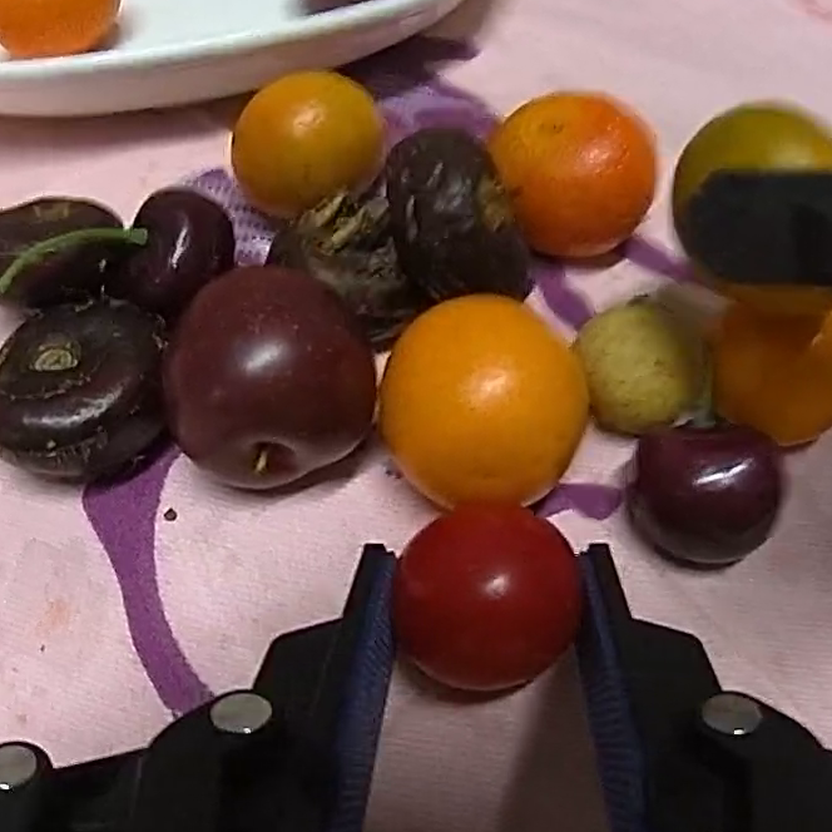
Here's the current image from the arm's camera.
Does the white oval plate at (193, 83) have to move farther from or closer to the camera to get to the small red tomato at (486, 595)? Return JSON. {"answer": "closer"}
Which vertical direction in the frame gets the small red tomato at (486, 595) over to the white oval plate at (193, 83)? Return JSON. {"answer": "up"}
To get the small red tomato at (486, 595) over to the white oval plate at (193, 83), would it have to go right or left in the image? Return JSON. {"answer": "left"}
